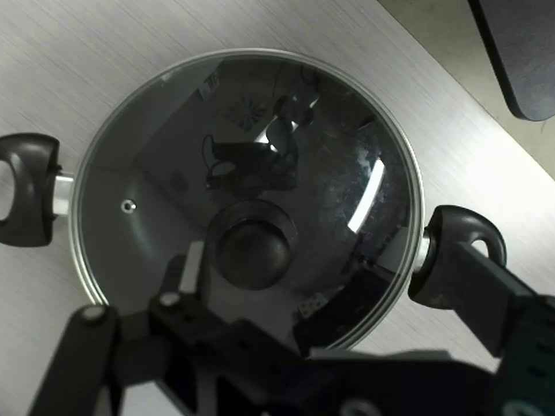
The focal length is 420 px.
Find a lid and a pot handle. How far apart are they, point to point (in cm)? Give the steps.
Lid: pixel (260, 143), depth: about 29.8 cm
Pot handle: pixel (26, 151), depth: about 28.1 cm
Difference across the image: about 15.5 cm
Depth difference = 29.8 - 28.1 = 1.7 cm
Total distance = sqrt(difference across the image^2 + depth difference^2) = sqrt(15.5^2 + 1.7^2) = 15.6 cm
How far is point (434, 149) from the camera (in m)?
0.399
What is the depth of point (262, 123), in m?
0.295
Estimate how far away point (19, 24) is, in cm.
35.9
